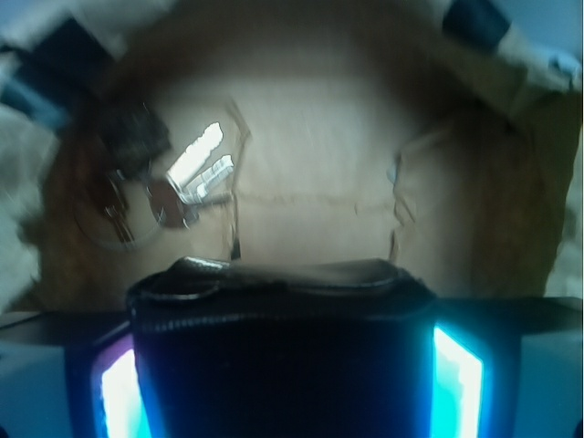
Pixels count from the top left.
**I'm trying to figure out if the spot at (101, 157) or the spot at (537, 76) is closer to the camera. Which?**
The spot at (537, 76).

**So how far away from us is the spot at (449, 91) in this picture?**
~6.9 inches.

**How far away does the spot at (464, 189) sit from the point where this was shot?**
~7.3 inches.

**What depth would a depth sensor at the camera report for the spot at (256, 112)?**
~7.3 inches.

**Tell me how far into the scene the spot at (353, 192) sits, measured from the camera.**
~7.5 inches.

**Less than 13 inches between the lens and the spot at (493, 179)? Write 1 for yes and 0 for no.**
1

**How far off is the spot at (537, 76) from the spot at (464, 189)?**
~4.6 inches.

